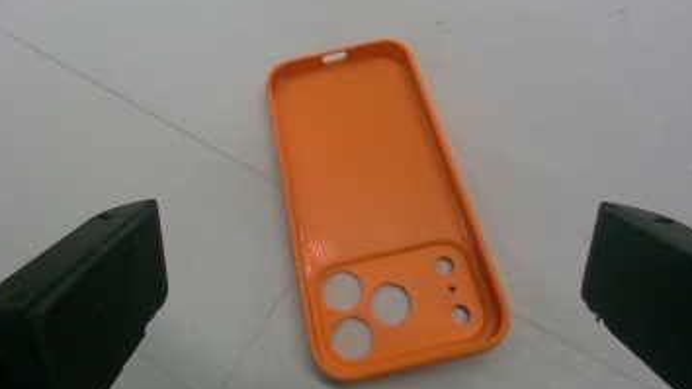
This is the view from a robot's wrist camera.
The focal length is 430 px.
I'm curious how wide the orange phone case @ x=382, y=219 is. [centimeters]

roughly 7.8 centimeters

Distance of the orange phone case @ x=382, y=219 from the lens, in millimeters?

roughly 190 millimeters

